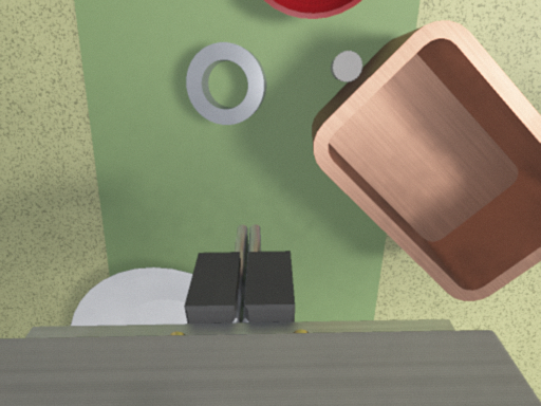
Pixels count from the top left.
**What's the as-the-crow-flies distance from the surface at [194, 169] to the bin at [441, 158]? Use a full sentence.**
The direct distance between the surface at [194, 169] and the bin at [441, 158] works out to 184 millimetres.

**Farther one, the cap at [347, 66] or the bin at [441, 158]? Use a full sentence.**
Between the cap at [347, 66] and the bin at [441, 158], the one lying at greater depth is the bin.

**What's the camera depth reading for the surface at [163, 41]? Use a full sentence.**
In this image, the depth of the surface at [163, 41] is roughly 261 millimetres.

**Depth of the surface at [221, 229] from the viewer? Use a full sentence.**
The surface at [221, 229] is at a depth of 304 millimetres.

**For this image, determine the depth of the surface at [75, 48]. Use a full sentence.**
The distance from the camera to the surface at [75, 48] is 270 millimetres.

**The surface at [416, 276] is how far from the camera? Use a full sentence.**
The surface at [416, 276] sits 305 millimetres from the camera.

